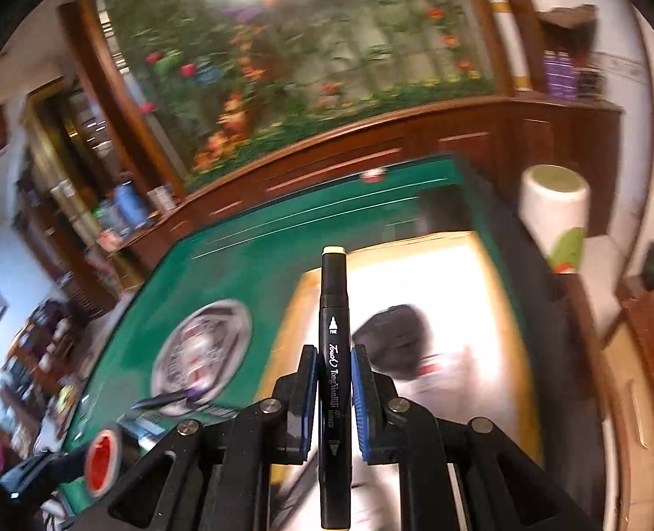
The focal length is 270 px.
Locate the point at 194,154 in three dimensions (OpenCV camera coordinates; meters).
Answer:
(-0.758, -0.646, 1.325)

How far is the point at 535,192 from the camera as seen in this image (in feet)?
2.339

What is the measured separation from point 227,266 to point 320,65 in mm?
1034

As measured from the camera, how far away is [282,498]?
0.151m

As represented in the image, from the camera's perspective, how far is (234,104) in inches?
43.68

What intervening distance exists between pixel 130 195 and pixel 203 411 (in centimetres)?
181.7

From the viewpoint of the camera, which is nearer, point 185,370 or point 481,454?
point 481,454

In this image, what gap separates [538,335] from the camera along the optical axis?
6.57 inches

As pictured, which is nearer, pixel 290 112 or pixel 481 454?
pixel 481 454

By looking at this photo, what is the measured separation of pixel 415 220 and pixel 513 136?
103.0cm

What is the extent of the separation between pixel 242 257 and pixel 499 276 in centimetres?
41.6

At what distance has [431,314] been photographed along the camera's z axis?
212mm

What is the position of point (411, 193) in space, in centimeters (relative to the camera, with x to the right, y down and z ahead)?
(13.7, -11.9, 41.8)

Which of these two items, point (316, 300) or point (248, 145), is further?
point (248, 145)

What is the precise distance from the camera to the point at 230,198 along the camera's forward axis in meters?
1.390

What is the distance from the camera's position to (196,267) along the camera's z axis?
1.819 ft

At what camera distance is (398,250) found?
26.1 cm

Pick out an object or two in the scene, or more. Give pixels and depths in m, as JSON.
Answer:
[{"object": "yellow-rimmed tray", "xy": [292, 320], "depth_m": 0.260}, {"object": "black marker", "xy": [334, 381], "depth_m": 0.104}]
